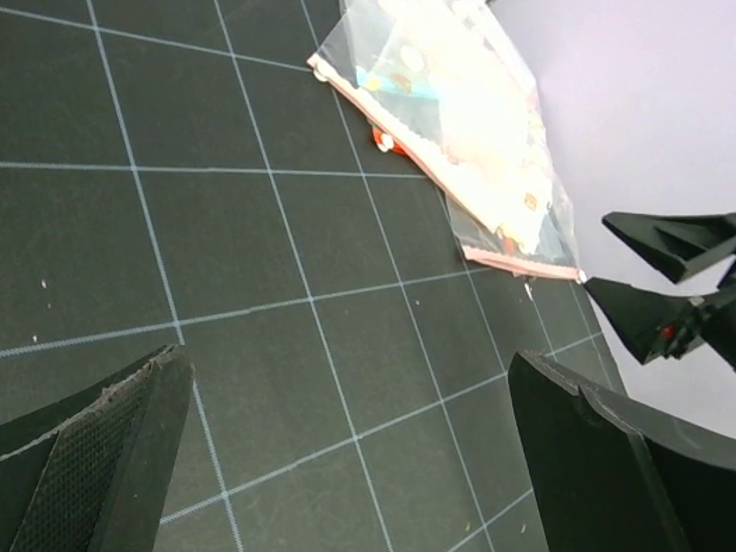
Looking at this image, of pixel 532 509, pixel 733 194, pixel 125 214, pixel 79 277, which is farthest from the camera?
pixel 733 194

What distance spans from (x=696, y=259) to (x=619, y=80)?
446 mm

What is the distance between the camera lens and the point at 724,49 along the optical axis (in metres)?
0.647

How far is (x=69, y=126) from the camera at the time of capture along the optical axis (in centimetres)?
34.0

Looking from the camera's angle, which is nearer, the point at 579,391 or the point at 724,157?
the point at 579,391

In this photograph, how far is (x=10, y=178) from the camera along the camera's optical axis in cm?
30.6

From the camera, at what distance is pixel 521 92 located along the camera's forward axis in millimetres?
743

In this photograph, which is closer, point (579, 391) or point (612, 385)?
point (579, 391)

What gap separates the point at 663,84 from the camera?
69.3 cm

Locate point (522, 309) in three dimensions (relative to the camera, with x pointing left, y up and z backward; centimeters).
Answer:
(-17.0, -3.7, -60.7)

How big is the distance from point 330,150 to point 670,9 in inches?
19.51

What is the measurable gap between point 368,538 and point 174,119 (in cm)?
32.6

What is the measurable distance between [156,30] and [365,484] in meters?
0.370

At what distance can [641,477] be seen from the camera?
0.267 ft

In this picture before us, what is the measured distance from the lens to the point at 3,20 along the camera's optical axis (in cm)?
33.7

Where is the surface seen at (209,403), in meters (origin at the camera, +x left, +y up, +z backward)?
(0.098, -0.079, -0.335)

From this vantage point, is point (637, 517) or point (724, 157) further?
point (724, 157)

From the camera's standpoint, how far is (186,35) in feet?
1.412

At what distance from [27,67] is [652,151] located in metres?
0.686

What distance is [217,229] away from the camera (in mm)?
385

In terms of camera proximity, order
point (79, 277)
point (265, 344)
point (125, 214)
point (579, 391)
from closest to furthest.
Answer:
point (579, 391), point (79, 277), point (125, 214), point (265, 344)

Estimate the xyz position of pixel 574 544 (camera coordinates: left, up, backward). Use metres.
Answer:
(-0.041, -0.053, -0.106)

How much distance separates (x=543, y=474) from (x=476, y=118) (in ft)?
1.868
